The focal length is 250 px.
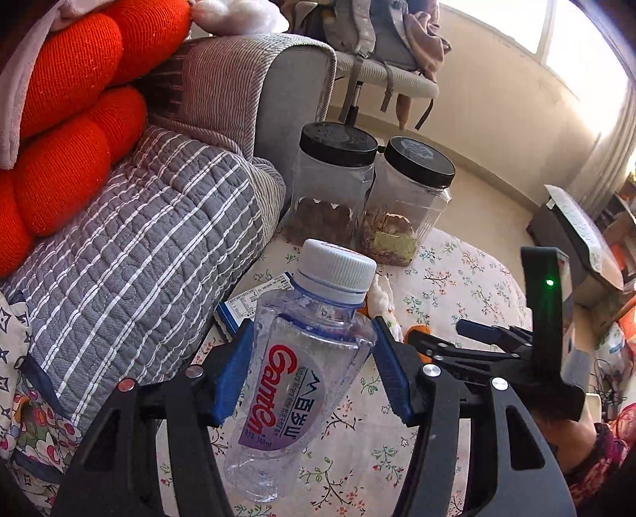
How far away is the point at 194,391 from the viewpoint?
0.063 metres

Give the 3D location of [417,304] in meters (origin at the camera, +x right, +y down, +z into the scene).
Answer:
(0.143, 0.057, 0.312)

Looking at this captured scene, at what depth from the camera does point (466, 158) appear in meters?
1.343

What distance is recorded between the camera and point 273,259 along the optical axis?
32.3 cm

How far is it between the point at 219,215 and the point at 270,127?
0.406 feet

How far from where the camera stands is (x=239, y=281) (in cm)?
29.5

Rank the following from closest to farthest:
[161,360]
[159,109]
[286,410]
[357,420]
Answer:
[286,410], [161,360], [357,420], [159,109]

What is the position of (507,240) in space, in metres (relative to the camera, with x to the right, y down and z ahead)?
(0.984, -0.116, 0.954)

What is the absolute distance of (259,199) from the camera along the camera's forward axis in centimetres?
27.1

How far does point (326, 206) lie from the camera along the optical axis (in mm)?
296

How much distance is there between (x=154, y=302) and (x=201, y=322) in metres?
0.078

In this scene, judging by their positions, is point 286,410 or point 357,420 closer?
point 286,410

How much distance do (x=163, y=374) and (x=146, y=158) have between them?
0.225m

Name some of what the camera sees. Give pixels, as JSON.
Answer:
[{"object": "green light", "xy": [549, 282]}, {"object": "sleeve", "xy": [600, 457]}]

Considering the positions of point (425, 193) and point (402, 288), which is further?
point (402, 288)

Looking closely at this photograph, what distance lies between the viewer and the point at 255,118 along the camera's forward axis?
0.712 feet

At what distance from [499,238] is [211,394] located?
1299 mm

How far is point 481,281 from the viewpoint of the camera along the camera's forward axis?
36.1cm
